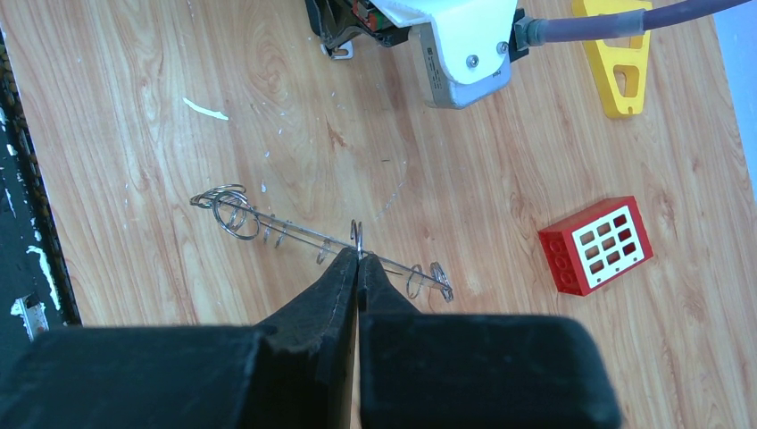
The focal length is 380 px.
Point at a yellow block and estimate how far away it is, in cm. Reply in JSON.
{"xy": [613, 60], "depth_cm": 39.4}
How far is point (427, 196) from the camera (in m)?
0.337
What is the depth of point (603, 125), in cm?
40.4
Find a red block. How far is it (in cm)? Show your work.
Pixel: (594, 243)
Edge pixels: (550, 269), (642, 224)
Apparent size = √((642 - 550)² + (269 - 224)²) = 102 px
Physical size ≈ 10.0 cm
Distance from the camera = focal length × physical size / apparent size = 380 × 10.0 / 102 = 37.3 cm
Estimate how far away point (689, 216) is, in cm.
43.6
